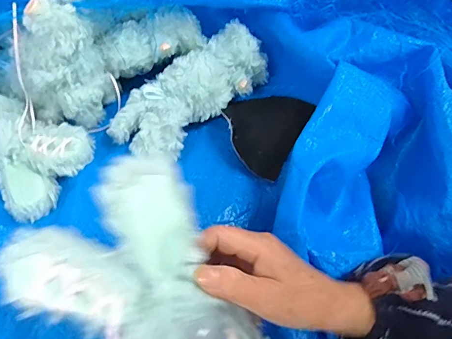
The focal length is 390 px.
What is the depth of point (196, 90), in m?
0.457
